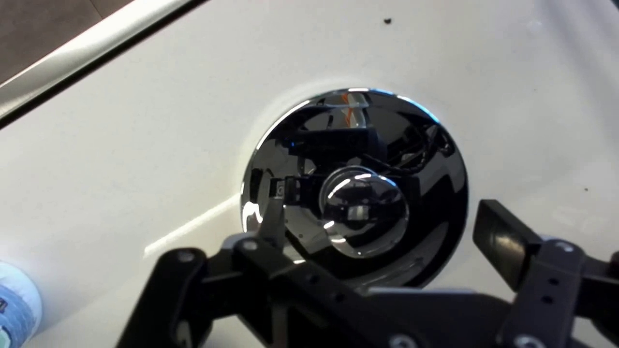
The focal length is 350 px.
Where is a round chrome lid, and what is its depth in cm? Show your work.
Location: (355, 174)
Opposite edges: (260, 142), (464, 227)
Apparent span = √((464 - 260)² + (227 - 142)²) = 221 px
True span ≈ 12.9 cm
Distance from the camera = focal length · true span / apparent span = 350 · 12.9 / 221 = 20.4 cm
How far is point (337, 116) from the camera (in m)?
0.20
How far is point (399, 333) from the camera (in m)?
0.07
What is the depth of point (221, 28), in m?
0.19
